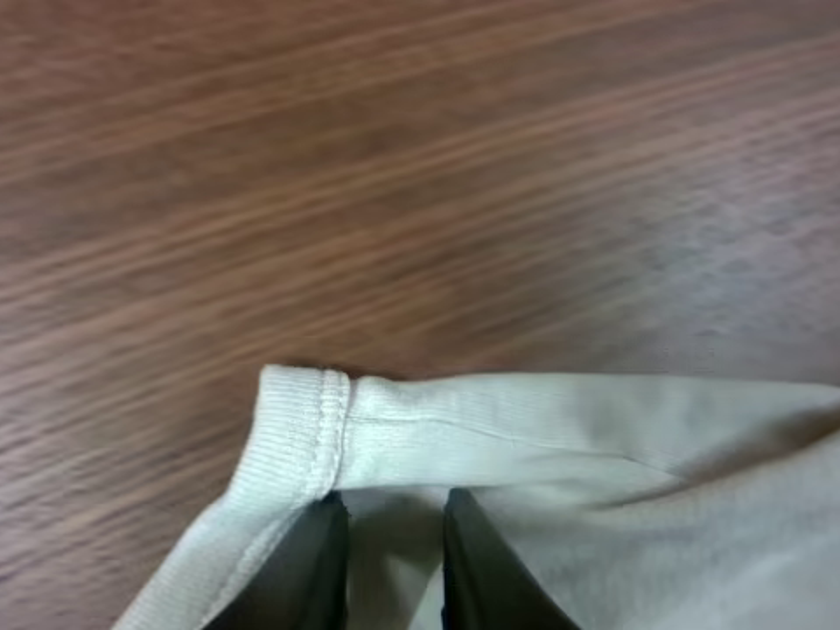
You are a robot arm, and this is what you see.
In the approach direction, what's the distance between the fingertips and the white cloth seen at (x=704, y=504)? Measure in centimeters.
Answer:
1.3 cm
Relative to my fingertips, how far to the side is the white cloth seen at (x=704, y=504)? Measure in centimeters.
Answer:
right: 6.1 cm
